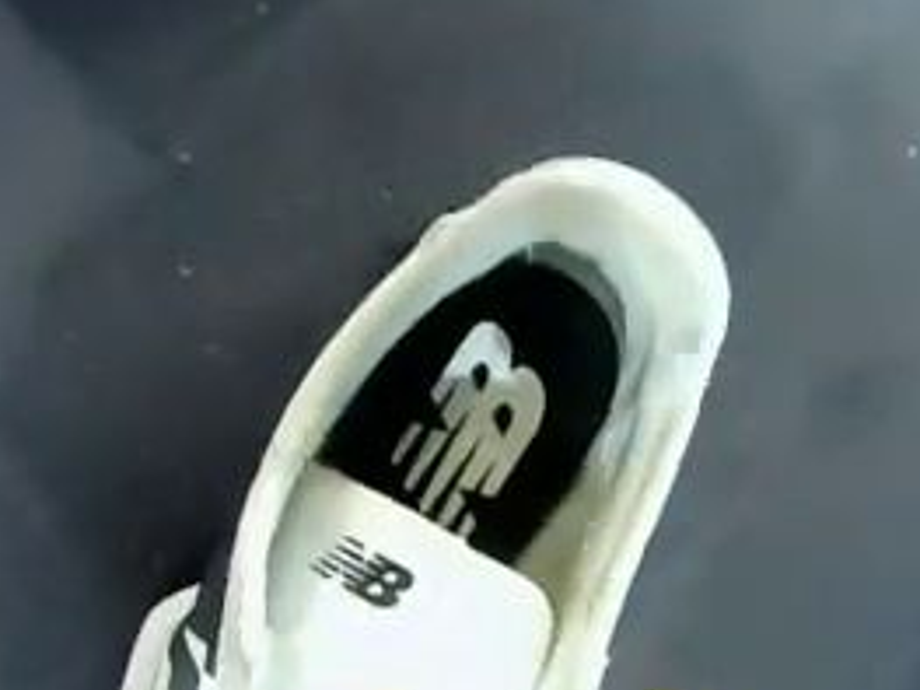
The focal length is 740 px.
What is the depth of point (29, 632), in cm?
21.1
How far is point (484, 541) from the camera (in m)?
0.190
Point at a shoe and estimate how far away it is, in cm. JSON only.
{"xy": [480, 446], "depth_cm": 18.9}
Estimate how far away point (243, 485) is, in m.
0.221
